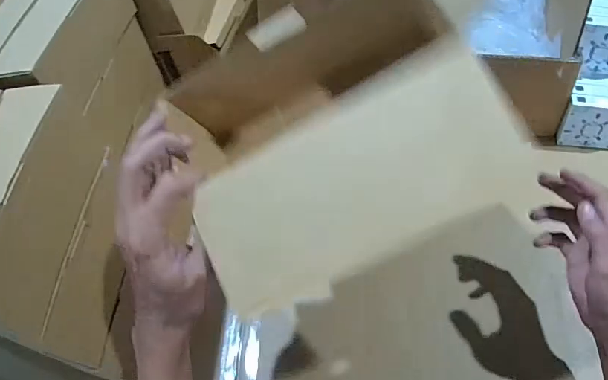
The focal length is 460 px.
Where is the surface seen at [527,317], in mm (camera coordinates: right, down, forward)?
(250, 153, 464)

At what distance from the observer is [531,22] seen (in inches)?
23.29

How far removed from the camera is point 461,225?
0.537 m

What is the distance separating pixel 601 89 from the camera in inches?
19.90

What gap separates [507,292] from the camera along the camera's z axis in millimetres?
485

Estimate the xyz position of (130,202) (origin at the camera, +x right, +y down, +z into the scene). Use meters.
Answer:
(-0.120, 0.011, 0.300)

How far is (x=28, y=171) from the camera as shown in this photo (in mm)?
334

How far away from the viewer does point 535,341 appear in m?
0.449

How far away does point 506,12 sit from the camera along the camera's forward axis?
2.072 ft

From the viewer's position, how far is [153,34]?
61.9 cm

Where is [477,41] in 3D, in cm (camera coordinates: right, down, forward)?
(25.0, -21.5, 60.3)

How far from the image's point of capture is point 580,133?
0.539m
